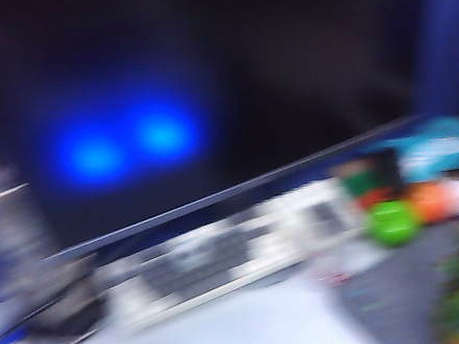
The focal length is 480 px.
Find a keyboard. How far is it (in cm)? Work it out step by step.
Position in the image: (223, 256)
Edges: (111, 302), (351, 205)
Span in pixels = √((351 − 111)² + (302 − 205)²) = 259 px
Physical span ≈ 44.2 cm
Distance from the camera = focal length × physical span / span in pixels = 480 × 44.2 / 259 = 81.9 cm
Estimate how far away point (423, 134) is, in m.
0.968
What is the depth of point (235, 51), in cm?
56.3
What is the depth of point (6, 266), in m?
0.781
